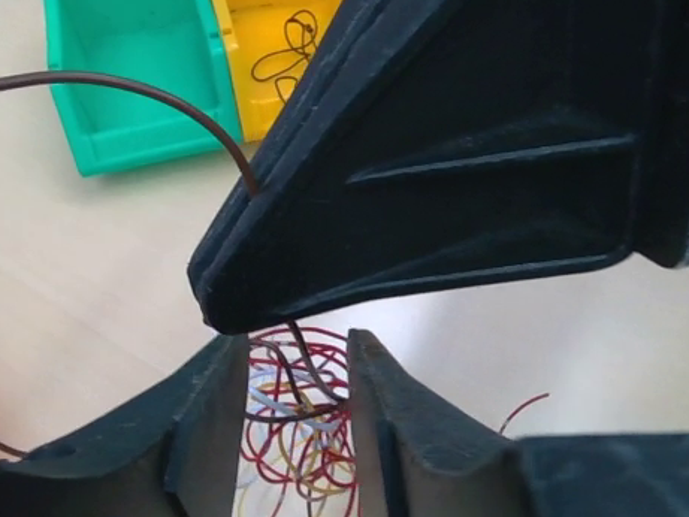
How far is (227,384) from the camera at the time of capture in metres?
0.114

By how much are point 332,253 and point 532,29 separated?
1.97 inches

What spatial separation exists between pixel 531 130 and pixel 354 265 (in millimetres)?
39

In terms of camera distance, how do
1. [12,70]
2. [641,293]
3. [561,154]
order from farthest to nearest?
[12,70] → [641,293] → [561,154]

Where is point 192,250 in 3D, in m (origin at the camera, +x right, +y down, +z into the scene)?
(-0.110, -0.006, 0.416)

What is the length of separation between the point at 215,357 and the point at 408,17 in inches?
2.81

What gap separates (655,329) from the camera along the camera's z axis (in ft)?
1.330

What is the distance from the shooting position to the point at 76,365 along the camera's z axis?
1.213 feet

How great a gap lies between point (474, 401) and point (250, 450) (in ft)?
0.473

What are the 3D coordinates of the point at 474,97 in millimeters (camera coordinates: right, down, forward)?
(22, -27, 101)

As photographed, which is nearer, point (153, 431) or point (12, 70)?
point (153, 431)

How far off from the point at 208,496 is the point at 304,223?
0.048 m

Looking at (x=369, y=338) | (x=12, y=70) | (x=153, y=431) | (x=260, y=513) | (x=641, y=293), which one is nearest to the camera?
(x=153, y=431)

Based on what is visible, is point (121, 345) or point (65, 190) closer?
point (121, 345)

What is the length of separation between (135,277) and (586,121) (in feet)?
1.168

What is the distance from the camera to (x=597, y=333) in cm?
40.2

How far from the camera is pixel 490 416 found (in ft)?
1.212

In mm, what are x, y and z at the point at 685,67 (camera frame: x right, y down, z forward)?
(52, -29, 92)

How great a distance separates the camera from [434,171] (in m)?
0.101

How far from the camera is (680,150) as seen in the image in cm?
9.8

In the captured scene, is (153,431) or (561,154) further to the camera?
(561,154)

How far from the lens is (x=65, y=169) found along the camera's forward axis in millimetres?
447

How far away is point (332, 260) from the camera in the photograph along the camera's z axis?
10.7cm
